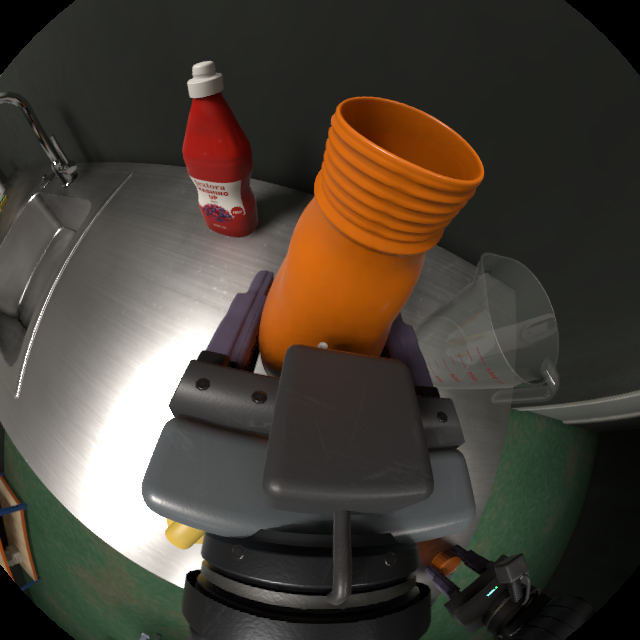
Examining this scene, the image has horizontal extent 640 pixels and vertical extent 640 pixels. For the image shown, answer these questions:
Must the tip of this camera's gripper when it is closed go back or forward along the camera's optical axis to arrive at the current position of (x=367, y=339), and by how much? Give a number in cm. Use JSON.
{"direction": "back", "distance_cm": 8.1}

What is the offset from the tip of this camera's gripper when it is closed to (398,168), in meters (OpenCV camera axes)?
(0.009, -0.011, -0.126)

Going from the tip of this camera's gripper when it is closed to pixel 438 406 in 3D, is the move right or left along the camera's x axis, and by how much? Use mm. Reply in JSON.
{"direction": "right", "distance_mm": 39}

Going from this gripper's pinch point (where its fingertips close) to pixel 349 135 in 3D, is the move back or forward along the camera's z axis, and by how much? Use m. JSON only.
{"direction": "back", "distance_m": 0.125}

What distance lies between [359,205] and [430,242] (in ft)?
0.07

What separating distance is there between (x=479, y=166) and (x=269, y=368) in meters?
0.10

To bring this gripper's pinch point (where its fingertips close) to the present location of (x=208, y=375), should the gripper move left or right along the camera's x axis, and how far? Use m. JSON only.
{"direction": "left", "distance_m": 0.037}

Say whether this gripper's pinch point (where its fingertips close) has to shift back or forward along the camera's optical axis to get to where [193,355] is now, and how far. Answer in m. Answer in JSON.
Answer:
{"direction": "forward", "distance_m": 0.091}

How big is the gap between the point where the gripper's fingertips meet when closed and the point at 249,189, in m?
0.18

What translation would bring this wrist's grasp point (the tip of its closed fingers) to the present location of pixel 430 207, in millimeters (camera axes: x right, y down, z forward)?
(17, -7, -120)

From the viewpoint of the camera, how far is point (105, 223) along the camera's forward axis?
0.28 meters

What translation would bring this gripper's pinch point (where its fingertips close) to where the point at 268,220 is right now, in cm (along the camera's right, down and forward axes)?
(-7.6, -12.8, 16.0)

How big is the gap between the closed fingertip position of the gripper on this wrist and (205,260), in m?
0.21

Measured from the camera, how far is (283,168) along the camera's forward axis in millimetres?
311

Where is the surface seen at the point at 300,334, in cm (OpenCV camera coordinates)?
(-0.6, 0.5, 7.8)

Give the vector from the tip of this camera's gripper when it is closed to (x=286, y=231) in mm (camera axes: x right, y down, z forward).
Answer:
(-49, -109, 158)

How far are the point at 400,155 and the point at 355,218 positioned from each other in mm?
32

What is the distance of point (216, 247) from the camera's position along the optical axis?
294 mm

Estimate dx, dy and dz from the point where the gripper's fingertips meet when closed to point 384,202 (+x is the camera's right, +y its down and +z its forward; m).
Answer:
(0.009, -0.008, -0.118)

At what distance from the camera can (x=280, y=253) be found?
0.996 ft
